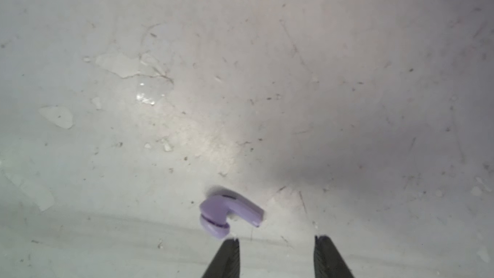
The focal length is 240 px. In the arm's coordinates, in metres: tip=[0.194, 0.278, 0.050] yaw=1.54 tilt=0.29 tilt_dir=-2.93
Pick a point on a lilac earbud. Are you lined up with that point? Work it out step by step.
Lilac earbud: at (229, 210)
Where the gripper would land: (276, 200)
Offset right in the image ≈ -0.026 m
Offset up in the image ≈ -0.006 m
Image right, in the arm's axes = (cos(yaw), sin(yaw)) = (cos(1.54), sin(1.54)) = (0.031, 1.000)
Image up, in the arm's axes = (-sin(yaw), cos(yaw)) = (-1.000, 0.031)
Move = offset right × image right + offset up × image up = -0.026 × (0.031, 1.000) + (-0.006) × (-1.000, 0.031) = (0.005, -0.026) m
New position = tip + move = (0.194, 0.278) + (0.005, -0.026) = (0.199, 0.252) m
Length of the move = √(0.005² + (-0.026)²) = 0.026 m
Lined up (within 0.02 m)? 0.026 ≥ 0.02, so no
